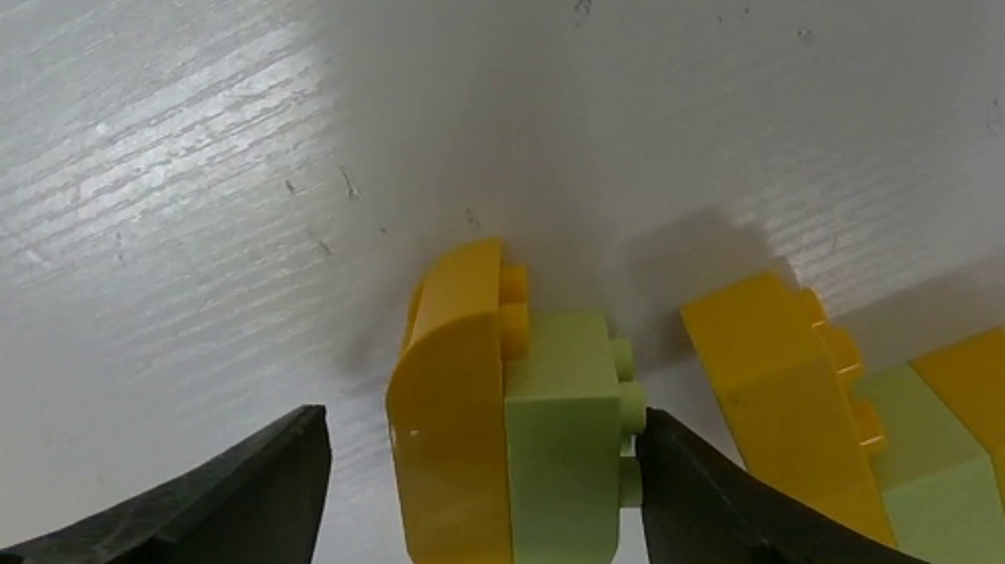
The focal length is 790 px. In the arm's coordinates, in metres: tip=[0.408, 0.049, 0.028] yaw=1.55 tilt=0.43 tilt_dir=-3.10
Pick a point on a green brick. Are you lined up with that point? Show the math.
Green brick: pixel (934, 471)
Where the gripper would land: (479, 427)
Gap right in the image ≈ 0.078 m
Gap up in the image ≈ 0.003 m
Image right, in the arm's axes = (cos(yaw), sin(yaw)) = (cos(1.55), sin(1.55)) = (0.021, 1.000)
Image up, in the arm's axes = (-sin(yaw), cos(yaw)) = (-1.000, 0.021)
Move = gap right × image right + gap up × image up = 0.078 × (0.021, 1.000) + 0.003 × (-1.000, 0.021) = (-0.001, 0.078) m
New position = tip + move = (0.408, 0.049) + (-0.001, 0.078) = (0.407, 0.127) m
Length of the move = √((-0.001)² + 0.078²) = 0.078 m
Lined up (within 0.02 m)? 0.078 ≥ 0.02, so no
